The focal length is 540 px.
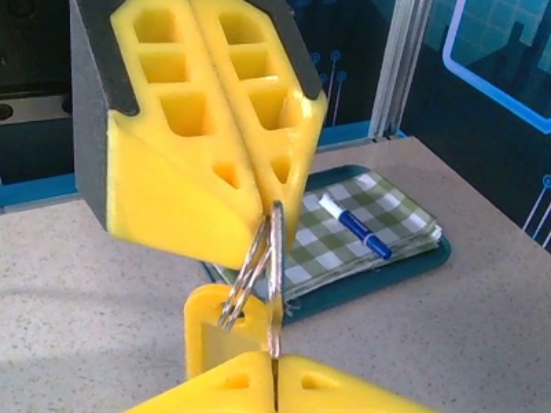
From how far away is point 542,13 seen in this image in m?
0.663

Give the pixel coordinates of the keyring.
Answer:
(241,302)

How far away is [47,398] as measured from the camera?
50.4 centimetres

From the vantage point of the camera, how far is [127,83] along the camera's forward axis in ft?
0.342

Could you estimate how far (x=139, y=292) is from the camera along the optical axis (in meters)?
0.611

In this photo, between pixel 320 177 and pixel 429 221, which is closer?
pixel 429 221

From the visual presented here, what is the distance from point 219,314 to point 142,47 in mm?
57

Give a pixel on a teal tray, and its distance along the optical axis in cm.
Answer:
[436,255], 69.0 cm

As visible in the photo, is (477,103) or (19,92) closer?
(19,92)

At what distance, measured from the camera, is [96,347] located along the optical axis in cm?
55.0

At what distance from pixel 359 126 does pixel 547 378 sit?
0.539m

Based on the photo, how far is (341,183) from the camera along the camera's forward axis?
2.576 feet

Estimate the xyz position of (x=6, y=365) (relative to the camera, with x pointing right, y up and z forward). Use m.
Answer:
(-0.263, -0.155, 0.525)

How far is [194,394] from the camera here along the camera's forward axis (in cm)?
7.7

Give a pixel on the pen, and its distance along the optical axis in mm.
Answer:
(355,229), 702 mm

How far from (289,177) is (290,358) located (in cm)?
3.9

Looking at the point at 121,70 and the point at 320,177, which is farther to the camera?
the point at 320,177

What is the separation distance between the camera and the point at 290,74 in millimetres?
123

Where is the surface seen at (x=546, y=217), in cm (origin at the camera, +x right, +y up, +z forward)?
(36.1, -1.4, 72.0)

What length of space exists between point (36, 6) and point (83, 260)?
551mm
